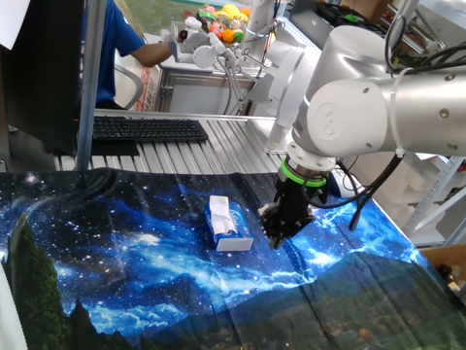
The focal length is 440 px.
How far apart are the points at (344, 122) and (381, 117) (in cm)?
4.9
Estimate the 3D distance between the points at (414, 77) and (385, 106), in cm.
4.2
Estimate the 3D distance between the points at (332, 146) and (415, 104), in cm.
12.0
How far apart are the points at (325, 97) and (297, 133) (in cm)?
20.2
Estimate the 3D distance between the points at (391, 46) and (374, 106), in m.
0.188
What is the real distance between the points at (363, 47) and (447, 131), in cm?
23.0
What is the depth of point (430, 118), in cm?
45.0
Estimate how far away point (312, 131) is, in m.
0.577
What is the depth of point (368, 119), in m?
0.507
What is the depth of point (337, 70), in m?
0.654
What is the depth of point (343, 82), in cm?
53.9
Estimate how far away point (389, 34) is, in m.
0.626
